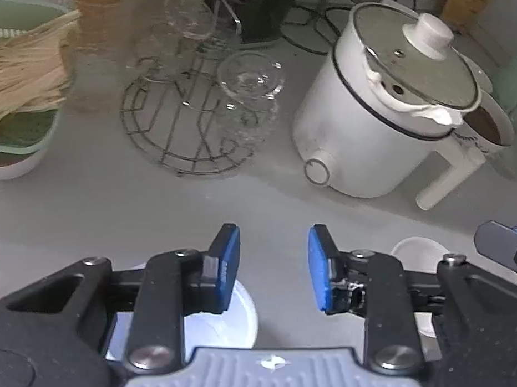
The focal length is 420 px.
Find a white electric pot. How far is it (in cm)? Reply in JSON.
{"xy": [373, 116], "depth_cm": 42.0}
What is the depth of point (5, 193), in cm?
35.0
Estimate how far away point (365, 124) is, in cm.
42.9
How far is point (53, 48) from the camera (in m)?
0.283
